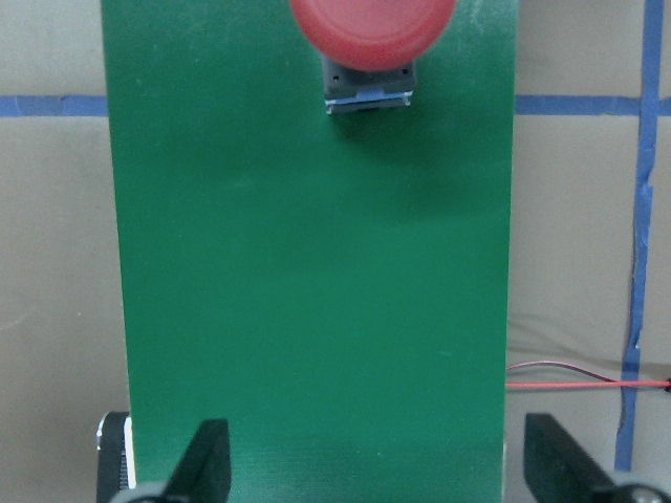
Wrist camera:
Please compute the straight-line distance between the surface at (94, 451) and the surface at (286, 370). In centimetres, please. 15.1 cm
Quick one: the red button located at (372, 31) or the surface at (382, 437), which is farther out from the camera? the surface at (382, 437)
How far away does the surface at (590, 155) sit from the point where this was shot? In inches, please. 10.1 in
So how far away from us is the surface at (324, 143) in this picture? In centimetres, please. 18.1 cm
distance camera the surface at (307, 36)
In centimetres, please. 11.8 cm
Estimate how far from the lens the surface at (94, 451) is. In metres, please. 0.268 m
